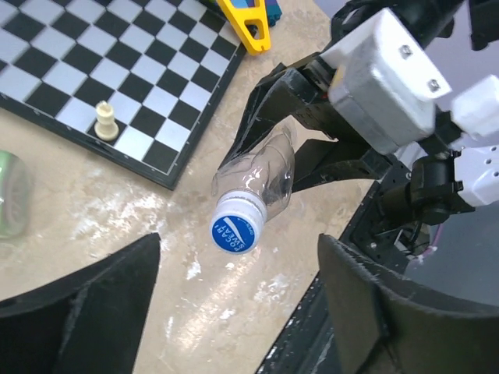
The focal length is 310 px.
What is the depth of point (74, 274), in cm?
9.3
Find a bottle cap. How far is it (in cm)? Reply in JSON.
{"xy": [239, 216], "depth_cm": 16.5}
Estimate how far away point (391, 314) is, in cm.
6.9
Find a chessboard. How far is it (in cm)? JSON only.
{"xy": [158, 58], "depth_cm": 42.2}
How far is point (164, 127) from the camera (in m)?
0.396
